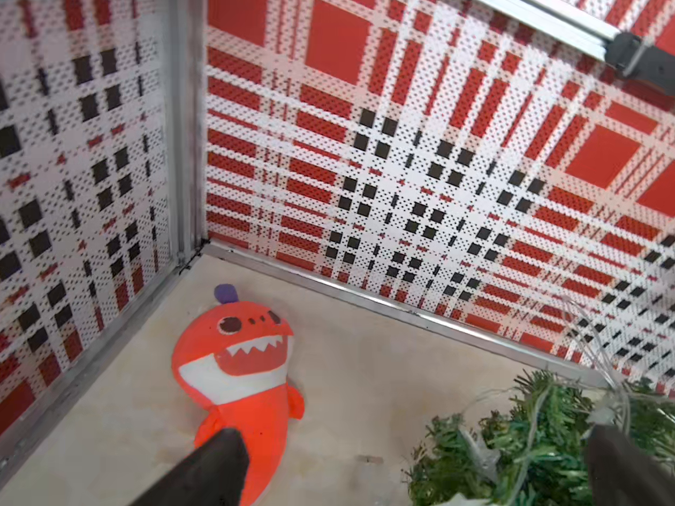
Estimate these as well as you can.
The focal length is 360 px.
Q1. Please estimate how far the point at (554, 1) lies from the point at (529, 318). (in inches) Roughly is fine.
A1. 19 in

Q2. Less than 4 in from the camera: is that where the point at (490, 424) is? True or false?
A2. false

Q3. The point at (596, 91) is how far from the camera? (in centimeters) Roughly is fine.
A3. 37 cm

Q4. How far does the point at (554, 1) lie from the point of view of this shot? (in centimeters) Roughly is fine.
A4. 31 cm

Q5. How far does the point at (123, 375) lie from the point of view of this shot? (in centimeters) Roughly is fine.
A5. 47 cm

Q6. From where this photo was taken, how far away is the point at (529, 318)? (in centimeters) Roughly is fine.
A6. 62 cm

